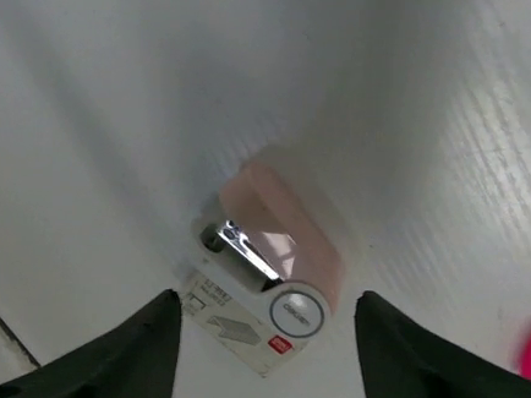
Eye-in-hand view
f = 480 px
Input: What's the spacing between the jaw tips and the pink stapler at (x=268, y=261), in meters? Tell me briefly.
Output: The distance from the fingertips to the pink stapler at (x=268, y=261) is 0.033 meters.
